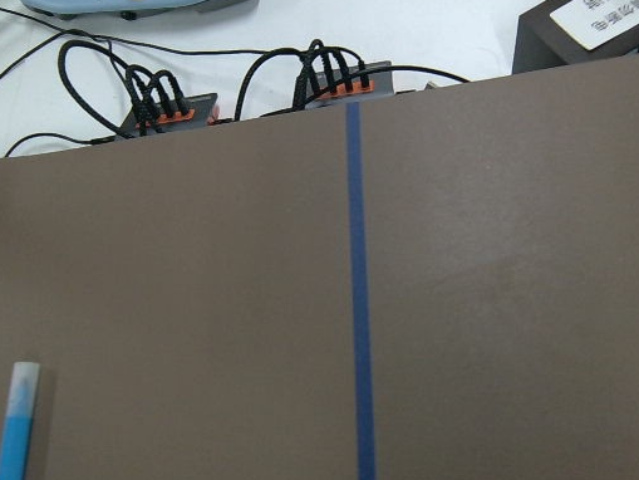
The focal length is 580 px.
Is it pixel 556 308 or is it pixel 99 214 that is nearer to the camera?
pixel 556 308

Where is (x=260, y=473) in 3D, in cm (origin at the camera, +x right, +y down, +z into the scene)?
(-3.4, 13.6, 33.6)

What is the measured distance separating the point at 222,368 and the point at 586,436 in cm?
21.6

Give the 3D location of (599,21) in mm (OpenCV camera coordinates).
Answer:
(221, -172, 454)

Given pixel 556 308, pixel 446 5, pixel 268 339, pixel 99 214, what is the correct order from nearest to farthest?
pixel 556 308, pixel 268 339, pixel 99 214, pixel 446 5

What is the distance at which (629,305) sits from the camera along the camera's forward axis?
0.330 metres

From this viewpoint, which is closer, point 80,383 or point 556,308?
point 556,308

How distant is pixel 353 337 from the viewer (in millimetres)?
358

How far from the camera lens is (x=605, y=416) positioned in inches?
12.16

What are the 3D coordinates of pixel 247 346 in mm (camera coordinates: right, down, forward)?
(-46, 68, 370)

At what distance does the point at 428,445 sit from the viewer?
1.057 ft

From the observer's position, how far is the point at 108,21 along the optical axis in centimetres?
68.0

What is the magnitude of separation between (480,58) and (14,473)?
1.658ft

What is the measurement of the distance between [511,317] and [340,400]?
0.113m

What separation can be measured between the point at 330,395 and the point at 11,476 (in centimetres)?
20.4

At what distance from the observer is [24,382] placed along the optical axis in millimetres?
382

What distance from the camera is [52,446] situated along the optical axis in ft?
1.215

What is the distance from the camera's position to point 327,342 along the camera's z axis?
1.181ft

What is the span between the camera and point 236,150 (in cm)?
43.6

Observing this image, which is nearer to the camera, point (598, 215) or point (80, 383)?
point (598, 215)

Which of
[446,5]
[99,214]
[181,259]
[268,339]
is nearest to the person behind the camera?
[268,339]

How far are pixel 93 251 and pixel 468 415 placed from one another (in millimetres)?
284

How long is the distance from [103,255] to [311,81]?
238 mm
